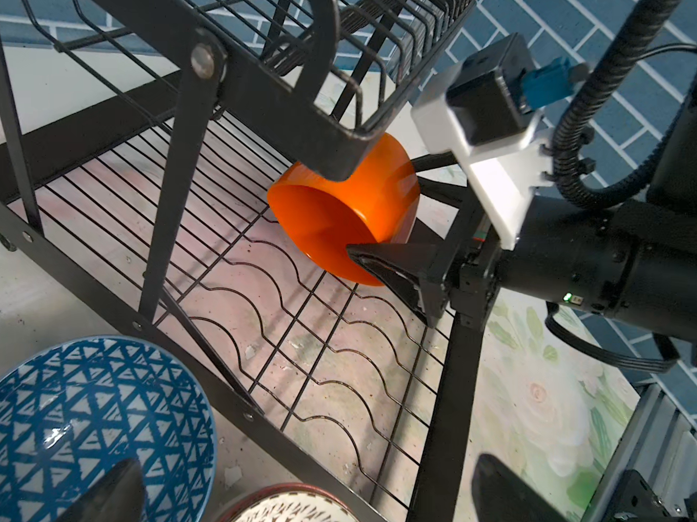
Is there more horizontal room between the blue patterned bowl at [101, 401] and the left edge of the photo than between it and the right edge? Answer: No.
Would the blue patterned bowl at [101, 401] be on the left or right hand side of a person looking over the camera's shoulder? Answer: Left.
